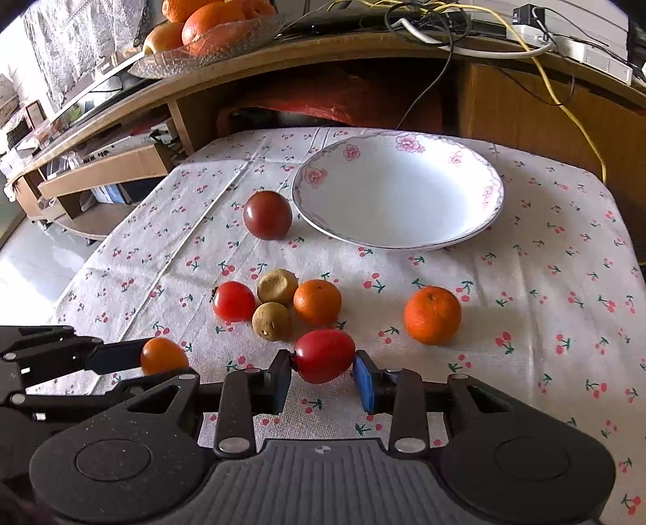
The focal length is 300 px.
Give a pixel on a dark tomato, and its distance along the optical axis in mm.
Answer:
[267, 214], 234 mm

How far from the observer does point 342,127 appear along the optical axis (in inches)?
14.29

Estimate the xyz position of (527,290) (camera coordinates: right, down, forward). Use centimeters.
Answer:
(14.8, 0.4, 18.3)

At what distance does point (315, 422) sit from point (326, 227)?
5.42 inches

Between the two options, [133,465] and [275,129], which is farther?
[275,129]

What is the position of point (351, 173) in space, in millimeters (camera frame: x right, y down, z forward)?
(28, -113, 290)

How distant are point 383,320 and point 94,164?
1.968 ft

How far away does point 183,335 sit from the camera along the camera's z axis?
20.6 centimetres

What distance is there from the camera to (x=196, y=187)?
1.121ft

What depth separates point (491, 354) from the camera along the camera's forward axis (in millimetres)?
162

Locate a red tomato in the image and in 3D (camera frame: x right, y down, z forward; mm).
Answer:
(324, 355), at (0, 32, 134)

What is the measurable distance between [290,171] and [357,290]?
186 millimetres

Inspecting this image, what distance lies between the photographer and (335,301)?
18.9 centimetres

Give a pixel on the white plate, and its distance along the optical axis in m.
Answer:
[399, 194], 0.265 m

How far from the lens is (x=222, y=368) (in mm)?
187

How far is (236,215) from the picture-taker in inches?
11.44

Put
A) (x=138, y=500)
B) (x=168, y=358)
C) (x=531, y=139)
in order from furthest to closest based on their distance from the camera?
1. (x=531, y=139)
2. (x=168, y=358)
3. (x=138, y=500)

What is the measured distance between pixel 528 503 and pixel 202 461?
0.202 feet

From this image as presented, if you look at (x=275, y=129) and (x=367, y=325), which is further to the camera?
(x=275, y=129)

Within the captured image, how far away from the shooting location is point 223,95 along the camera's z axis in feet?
1.362
